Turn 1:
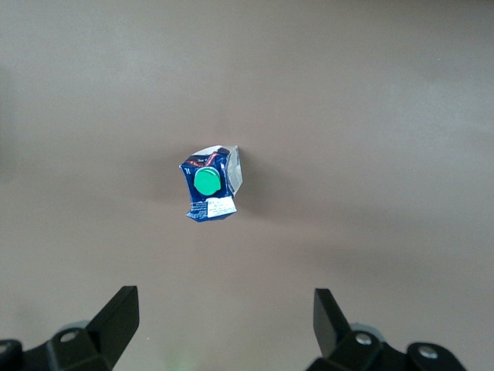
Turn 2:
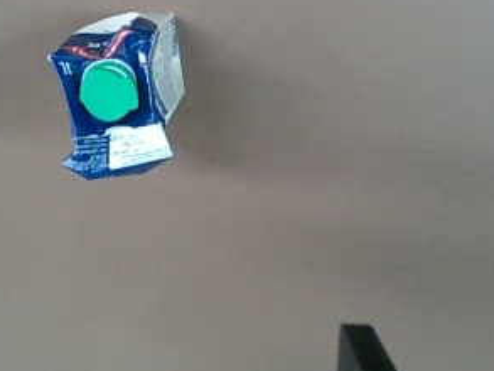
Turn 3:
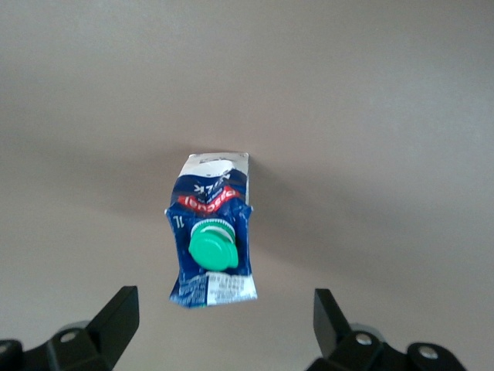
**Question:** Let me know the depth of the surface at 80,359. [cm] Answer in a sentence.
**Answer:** That's 10cm.

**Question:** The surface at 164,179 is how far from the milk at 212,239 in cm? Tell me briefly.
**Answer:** 21cm or so.

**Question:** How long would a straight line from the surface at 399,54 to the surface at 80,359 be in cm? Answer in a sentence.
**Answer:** That's roughly 40cm.

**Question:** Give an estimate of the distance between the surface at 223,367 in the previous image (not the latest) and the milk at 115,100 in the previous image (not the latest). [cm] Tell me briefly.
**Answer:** 35cm

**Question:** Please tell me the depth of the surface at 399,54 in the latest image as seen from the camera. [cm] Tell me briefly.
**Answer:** Somewhere near 34cm.

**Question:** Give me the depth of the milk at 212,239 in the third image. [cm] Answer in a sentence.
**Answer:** Its depth is about 20cm.

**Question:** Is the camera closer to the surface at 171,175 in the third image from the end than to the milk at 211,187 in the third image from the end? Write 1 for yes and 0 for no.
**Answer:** 0

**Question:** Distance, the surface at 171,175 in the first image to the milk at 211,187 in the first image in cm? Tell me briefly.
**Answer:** Best guess: 22cm.

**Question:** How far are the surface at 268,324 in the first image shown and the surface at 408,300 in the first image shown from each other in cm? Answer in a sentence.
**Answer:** I get 28cm.

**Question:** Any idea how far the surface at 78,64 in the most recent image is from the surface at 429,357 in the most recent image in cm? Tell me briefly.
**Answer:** Somewhere around 40cm.

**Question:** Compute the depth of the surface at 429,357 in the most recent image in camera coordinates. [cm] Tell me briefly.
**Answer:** About 9cm.

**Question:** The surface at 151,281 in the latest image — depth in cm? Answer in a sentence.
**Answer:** It's roughly 43cm from the lens.

